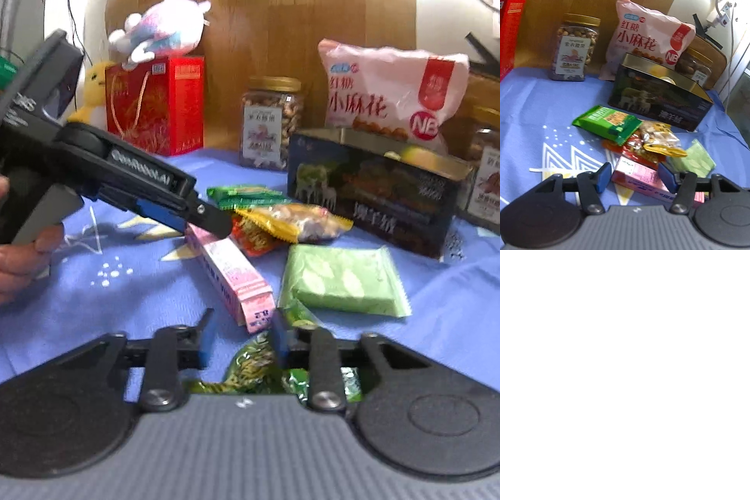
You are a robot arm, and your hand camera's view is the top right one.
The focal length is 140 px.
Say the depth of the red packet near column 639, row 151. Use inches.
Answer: 7.4 inches
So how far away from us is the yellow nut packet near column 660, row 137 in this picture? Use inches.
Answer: 7.8 inches
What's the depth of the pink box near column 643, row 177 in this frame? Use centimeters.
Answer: 13.9 centimeters
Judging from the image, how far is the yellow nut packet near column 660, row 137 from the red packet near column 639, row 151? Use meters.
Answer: 0.037 meters
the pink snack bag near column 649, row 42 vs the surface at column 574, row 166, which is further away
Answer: The pink snack bag near column 649, row 42
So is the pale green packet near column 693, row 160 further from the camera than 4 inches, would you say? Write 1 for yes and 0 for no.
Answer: 1
